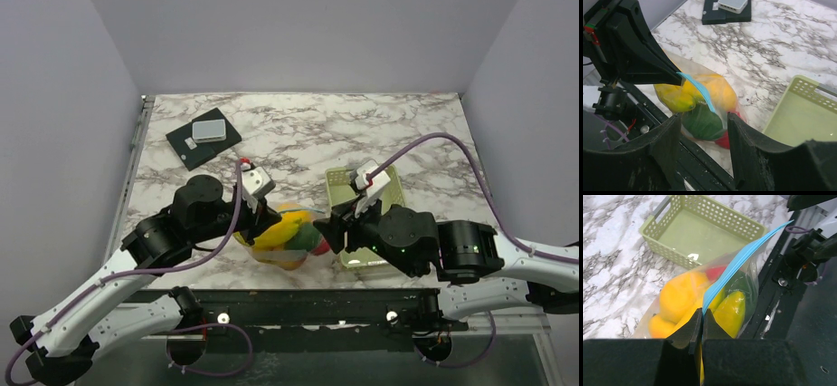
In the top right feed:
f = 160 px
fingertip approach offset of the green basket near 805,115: 16.8 centimeters
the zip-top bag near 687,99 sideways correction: 2.8 centimeters to the left
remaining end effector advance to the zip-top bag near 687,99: 6.0 centimeters
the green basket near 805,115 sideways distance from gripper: 28.4 centimeters to the right
